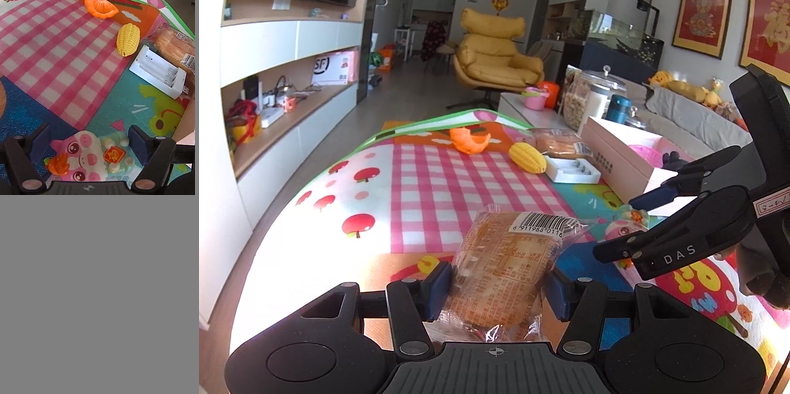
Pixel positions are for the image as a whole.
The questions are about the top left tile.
How wide must the gripper open to fit around the yellow toy corn at <128, 39>? No need to be exact. Don't use digits.
Answer:
three centimetres
Please report the distance between the lens and the orange toy slice at <100, 6>. No need to be exact. Don't use digits.
Answer:
twenty-nine centimetres
What distance is the yellow toy corn at <128, 39> from the camera at? No need to be exact. Don't use digits.
Answer:
twenty-five centimetres
Find which of the pink pig toy at <86, 156> and the white battery charger at <159, 71> lies farther from the camera.
Answer:
the white battery charger
